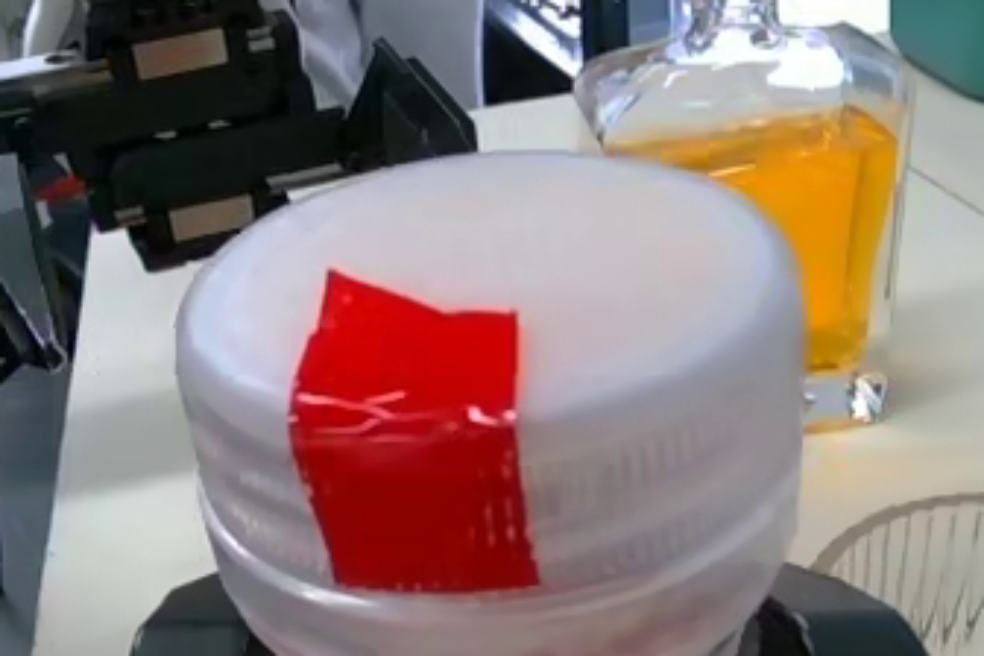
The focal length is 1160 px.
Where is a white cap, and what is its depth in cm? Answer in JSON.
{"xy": [484, 417], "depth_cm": 5.6}
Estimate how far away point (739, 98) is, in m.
0.33
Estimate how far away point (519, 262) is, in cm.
6.9
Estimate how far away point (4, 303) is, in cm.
19.4
